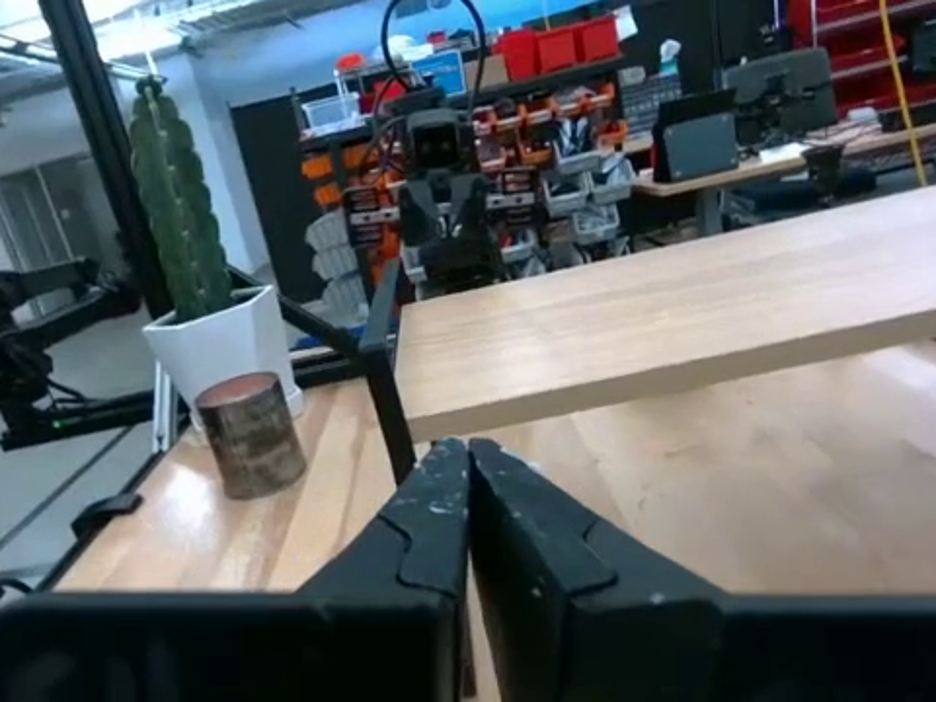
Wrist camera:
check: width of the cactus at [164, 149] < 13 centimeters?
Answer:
yes
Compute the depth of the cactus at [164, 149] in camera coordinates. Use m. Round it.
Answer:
About 0.62 meters.
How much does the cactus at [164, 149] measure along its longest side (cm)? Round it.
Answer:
It comes to about 23 centimeters.
